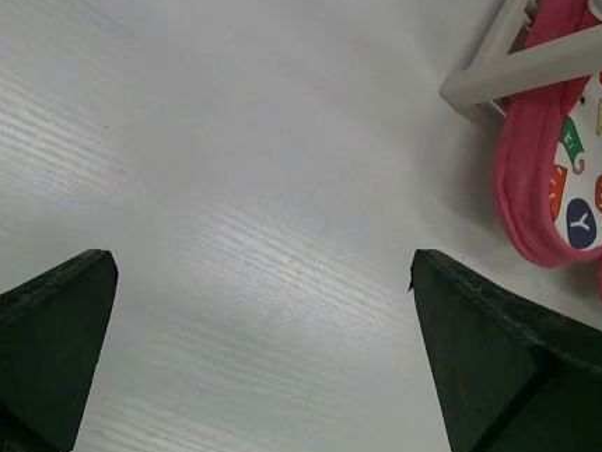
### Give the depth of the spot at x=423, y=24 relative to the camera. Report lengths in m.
0.332

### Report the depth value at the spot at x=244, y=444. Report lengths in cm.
29.0

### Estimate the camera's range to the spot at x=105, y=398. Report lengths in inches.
10.2

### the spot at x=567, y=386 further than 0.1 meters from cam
No

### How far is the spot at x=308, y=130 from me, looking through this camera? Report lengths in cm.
30.1

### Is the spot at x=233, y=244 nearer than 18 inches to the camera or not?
Yes

